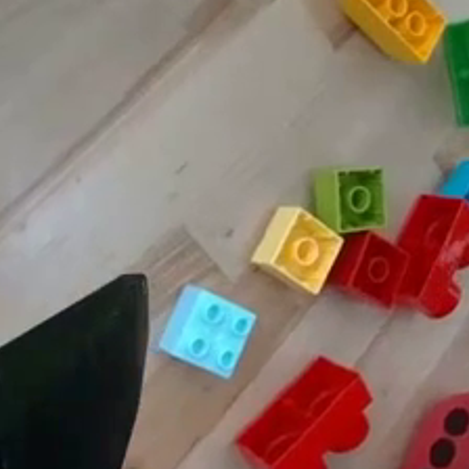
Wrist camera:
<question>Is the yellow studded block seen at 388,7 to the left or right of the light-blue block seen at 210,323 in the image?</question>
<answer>right</answer>
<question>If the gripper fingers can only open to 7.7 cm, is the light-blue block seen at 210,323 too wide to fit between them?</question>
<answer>no</answer>
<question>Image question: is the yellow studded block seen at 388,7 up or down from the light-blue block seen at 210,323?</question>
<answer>up</answer>
